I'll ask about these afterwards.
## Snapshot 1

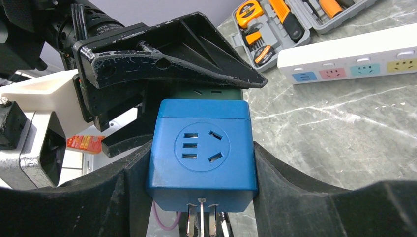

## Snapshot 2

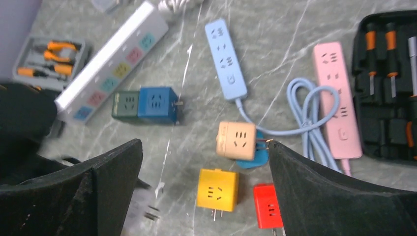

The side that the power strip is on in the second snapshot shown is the left.
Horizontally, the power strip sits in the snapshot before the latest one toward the right.
